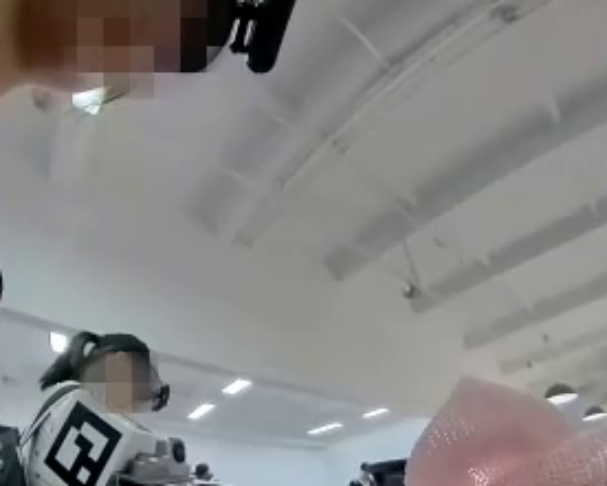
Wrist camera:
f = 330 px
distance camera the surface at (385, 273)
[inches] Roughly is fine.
about 162 inches
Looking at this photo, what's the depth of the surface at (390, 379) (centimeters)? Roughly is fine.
about 426 centimeters
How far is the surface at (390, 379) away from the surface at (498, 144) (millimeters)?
about 3270 millimeters
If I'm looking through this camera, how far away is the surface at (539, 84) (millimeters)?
about 2275 millimeters
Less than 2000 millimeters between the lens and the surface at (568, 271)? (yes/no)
no
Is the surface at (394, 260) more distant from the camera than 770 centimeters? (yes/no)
no
